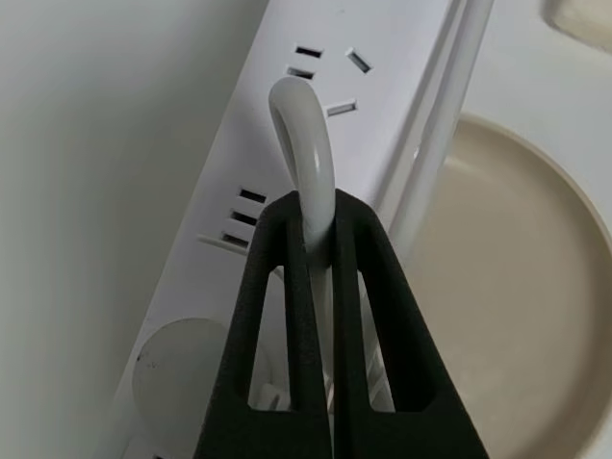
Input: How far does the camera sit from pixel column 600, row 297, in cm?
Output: It's roughly 34.0 centimeters from the lens.
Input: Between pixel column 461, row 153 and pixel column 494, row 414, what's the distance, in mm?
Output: Roughly 143 millimeters.
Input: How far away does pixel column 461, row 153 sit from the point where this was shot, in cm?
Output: Close to 36.0 centimeters.
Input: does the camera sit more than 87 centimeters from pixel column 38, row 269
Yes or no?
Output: no
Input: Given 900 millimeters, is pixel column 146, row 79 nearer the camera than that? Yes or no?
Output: yes
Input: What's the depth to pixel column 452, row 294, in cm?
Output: 35.0 centimeters or so.
